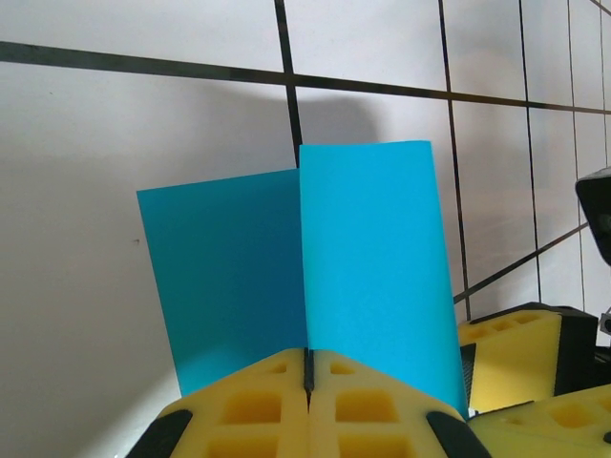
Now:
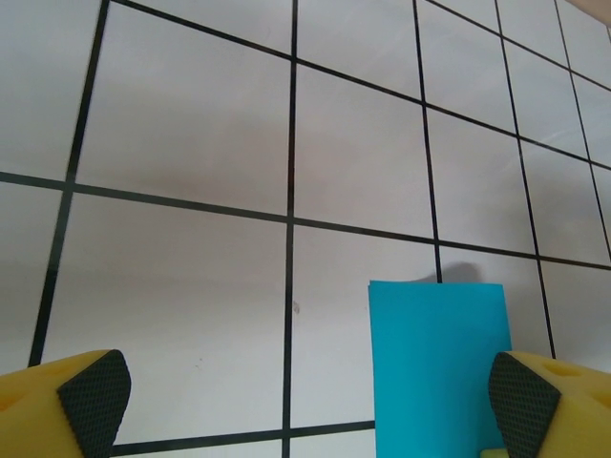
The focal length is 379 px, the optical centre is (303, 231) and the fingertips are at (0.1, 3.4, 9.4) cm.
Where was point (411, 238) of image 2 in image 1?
[237, 72]
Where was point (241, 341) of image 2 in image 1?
out of view
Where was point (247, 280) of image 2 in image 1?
out of view
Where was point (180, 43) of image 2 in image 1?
out of view
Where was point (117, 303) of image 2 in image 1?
out of view
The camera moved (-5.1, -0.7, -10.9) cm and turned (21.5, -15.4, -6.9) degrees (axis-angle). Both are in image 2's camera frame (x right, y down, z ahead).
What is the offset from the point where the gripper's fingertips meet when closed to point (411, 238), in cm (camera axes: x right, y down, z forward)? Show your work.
Same point in image 1: (237, 72)
Lens distortion: small
With the camera's turn undone = (237, 72) rotated by (-21.5, 15.4, 6.9) degrees = (351, 223)
Disparity in x = 351 - 411 = -60 px
Pixels from centre = 351 - 303 = 48 px
Depth = (focal length * move right - pixels from centre * move ahead) / disparity = (379 * (-5.1) - 48 * (-10.9)) / (-60) = (-1932.9 - (-523.2)) / (-60) = -1409.7 / (-60) = 23.5 cm
Right of the camera = (x - centre x) * depth / focal length = (411 - 303) * 23.5 / 379 = 6.7 cm
Down from the camera = (y - centre y) * depth / focal length = (238 - 231) * 23.5 / 379 = 0.4 cm
From the fingertips = (right, down, depth) - fingertips = (6.7, 0.4, 23.5) - (0.1, 3.4, 9.4) = (6.6, -3.0, 14.1) cm
Between the fingers? no
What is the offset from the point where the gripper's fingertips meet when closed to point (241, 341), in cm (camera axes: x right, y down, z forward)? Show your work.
Same point in image 1: out of view, so can't triangulate
Depth ≈ 16.9 cm
Right of the camera = (x - centre x) * depth / focal length = (241 - 303) * 16.9 / 379 = -2.8 cm
Down from the camera = (y - centre y) * depth / focal length = (341 - 231) * 16.9 / 379 = 4.9 cm
From the fingertips = (right, down, depth) - fingertips = (-2.8, 4.9, 16.9) - (0.1, 3.4, 9.4) = (-2.9, 1.5, 7.5) cm
Between the fingers? no
